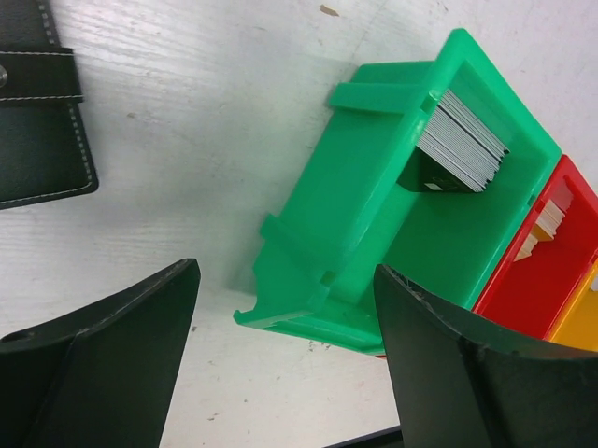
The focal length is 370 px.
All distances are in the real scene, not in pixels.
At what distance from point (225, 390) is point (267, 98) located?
203 mm

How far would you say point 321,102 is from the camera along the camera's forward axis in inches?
8.78

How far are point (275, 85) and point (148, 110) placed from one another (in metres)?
0.070

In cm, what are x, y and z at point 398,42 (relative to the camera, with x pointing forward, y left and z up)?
(23.3, -6.5, 11.9)

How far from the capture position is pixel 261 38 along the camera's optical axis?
195 millimetres

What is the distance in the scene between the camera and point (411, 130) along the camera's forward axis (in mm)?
161

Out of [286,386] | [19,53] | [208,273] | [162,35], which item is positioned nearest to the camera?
[19,53]

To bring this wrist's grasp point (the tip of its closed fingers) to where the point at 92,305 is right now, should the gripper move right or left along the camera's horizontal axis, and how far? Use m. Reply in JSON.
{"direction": "left", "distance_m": 0.049}

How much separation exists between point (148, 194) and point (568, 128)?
14.84 inches

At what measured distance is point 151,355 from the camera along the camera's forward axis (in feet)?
0.346

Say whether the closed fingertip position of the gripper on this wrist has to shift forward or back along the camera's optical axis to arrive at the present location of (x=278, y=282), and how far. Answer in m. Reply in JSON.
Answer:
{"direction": "forward", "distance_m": 0.052}

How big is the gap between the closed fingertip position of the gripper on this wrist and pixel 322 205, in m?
0.058

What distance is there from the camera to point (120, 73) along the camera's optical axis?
0.564ft

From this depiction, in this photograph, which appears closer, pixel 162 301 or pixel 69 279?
pixel 162 301

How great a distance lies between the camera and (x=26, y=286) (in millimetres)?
184

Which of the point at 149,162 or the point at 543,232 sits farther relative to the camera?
the point at 543,232

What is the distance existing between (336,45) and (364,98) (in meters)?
0.047

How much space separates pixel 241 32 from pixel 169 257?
5.08 inches

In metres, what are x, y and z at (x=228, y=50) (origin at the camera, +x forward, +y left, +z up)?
(0.190, 0.036, 0.092)

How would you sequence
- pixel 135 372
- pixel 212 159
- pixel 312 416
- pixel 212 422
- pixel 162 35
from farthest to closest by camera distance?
pixel 312 416, pixel 212 422, pixel 212 159, pixel 162 35, pixel 135 372

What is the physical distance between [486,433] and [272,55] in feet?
0.639

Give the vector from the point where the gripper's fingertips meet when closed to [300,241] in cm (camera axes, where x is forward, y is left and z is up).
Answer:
(4.4, -0.7, 1.0)

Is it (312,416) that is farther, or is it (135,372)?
(312,416)

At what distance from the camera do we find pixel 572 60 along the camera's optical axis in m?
0.315

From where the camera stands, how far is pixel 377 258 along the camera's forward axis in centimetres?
28.7

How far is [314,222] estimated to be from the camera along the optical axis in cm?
19.7

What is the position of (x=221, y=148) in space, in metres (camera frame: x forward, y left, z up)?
(0.205, 0.042, 0.044)
